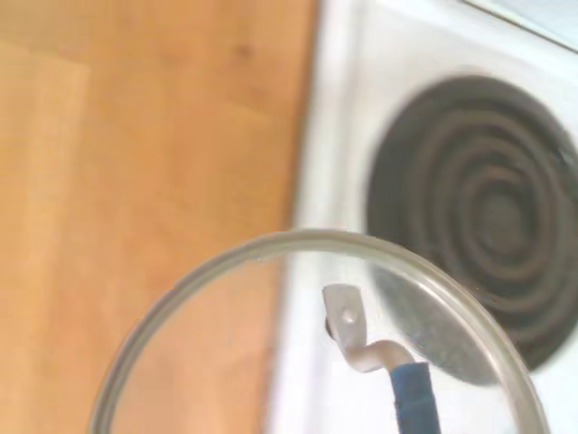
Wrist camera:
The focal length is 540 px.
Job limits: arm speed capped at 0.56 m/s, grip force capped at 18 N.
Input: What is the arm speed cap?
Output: The arm speed is capped at 0.56 m/s.
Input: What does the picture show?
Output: A clear glass lid with a metal rim is held over a wooden counter and a white stovetop with a dark coil burner.
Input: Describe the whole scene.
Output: The view looks down on a wooden surface at the left and a white stovetop with a dark coil burner at the right. In the foreground is a round transparent lid with a metal rim, and a metal bracket with a blue part shows within its outline. The background is blurry.
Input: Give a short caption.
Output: Glass lid beside a coil burner
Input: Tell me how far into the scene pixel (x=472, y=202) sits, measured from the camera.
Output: 33.5 centimeters
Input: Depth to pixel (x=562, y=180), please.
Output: 36.5 centimeters
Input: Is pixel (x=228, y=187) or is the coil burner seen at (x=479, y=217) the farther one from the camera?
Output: the coil burner seen at (x=479, y=217)
